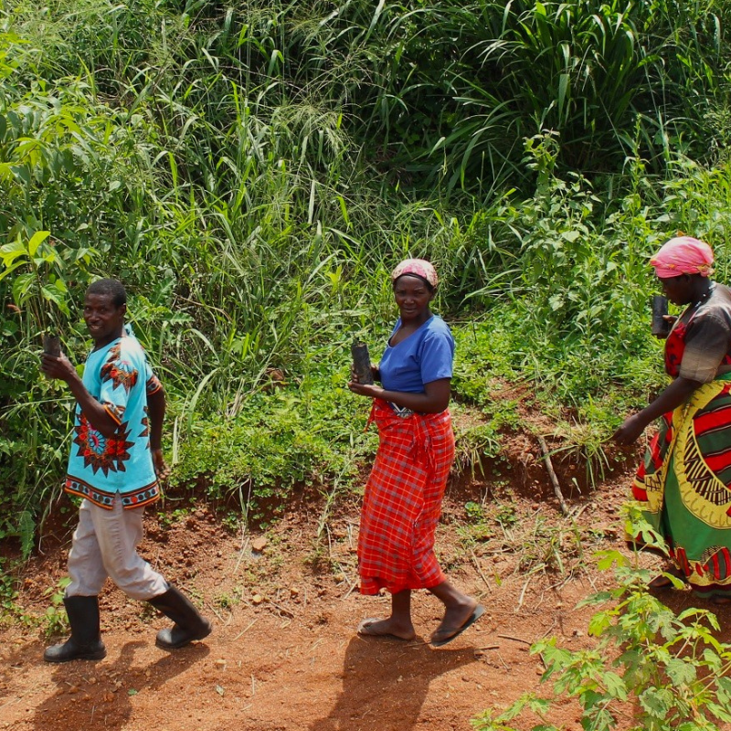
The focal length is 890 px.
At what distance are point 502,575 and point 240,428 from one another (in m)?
1.49

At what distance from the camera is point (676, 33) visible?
6234 millimetres

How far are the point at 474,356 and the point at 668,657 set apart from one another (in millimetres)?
2808

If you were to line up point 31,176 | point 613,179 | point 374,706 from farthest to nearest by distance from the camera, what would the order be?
1. point 613,179
2. point 31,176
3. point 374,706

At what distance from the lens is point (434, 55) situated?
21.4 feet

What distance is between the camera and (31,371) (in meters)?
4.27

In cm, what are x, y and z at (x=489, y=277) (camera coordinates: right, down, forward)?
(78, -56, 565)

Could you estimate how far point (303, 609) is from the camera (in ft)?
12.8

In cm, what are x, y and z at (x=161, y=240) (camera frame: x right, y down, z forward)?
(-113, -69, 492)

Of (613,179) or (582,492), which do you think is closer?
(582,492)

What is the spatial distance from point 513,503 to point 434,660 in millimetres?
1113

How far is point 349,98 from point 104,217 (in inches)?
94.5

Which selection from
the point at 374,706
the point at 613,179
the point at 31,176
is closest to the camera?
the point at 374,706

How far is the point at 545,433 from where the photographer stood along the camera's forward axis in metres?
4.53

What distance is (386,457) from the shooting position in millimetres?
3355

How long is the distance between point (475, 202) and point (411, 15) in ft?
5.00

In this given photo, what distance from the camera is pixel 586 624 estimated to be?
3688 mm

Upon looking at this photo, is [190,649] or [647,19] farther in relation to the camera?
[647,19]

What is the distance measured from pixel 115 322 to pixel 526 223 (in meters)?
3.19

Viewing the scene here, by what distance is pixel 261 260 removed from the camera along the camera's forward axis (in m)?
5.25

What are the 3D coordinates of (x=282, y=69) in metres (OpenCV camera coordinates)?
(-0.61, -2.17, 6.55)

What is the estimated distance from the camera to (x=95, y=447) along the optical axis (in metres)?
3.26

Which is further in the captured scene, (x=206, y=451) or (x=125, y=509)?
(x=206, y=451)
